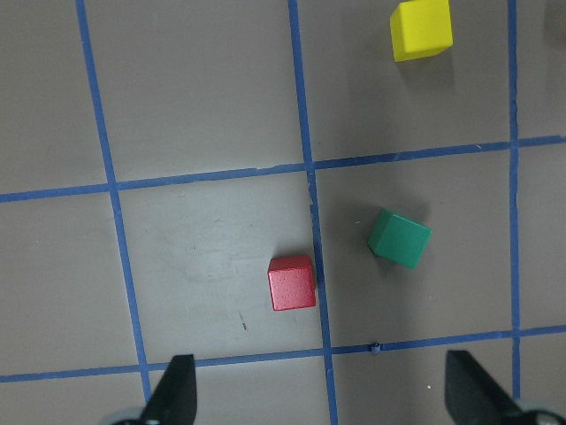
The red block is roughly 48 mm across.
